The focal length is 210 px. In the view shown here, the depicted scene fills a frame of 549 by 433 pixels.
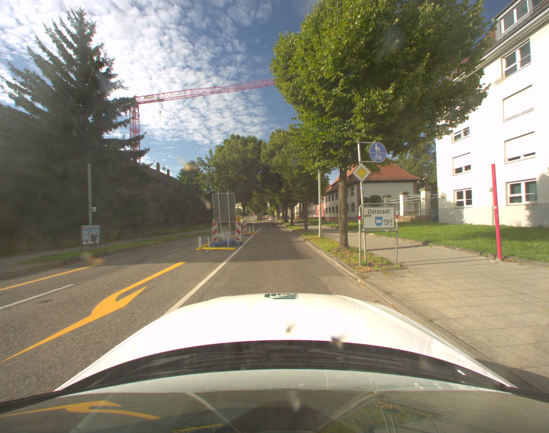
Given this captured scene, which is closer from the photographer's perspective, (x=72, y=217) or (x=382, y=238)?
(x=382, y=238)

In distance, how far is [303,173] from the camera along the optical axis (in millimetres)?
15434

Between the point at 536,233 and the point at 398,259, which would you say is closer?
the point at 398,259

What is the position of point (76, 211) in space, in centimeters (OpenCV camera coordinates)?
(-1439, -24, 1467)

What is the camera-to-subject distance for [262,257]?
301 inches

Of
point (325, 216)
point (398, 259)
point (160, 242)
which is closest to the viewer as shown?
point (398, 259)

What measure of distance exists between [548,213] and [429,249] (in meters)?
10.3

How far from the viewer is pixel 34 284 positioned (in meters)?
4.98

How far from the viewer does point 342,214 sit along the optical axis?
7.96 m

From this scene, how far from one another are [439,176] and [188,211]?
35.7 m

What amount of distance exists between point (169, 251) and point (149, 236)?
8.94m

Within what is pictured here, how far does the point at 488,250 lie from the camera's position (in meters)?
6.10

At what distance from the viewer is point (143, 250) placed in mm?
10161

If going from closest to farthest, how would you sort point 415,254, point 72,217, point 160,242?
point 415,254, point 160,242, point 72,217

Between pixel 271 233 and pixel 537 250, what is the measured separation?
46.8ft

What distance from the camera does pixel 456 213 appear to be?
17.0 meters

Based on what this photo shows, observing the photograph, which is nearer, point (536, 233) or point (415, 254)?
point (415, 254)

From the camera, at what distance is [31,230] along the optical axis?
13418 millimetres

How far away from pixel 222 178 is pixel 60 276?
826 inches

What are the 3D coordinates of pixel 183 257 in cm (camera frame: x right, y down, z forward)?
(-362, 159, 788)

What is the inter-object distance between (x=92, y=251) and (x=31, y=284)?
4.71 metres

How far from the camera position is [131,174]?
16.8 m

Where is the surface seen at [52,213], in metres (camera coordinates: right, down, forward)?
(-17.35, -0.11, 15.79)
